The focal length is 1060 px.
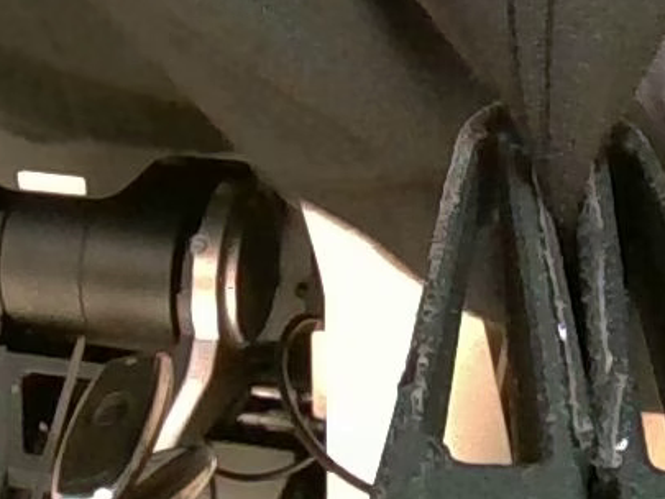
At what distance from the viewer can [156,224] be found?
2.095 feet

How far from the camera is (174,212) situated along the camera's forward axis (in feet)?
2.065

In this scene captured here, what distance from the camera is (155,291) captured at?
2.142 ft

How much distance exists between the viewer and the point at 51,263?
66.9 cm

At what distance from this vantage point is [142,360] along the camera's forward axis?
2.175 ft

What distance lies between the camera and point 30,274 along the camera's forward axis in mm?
675
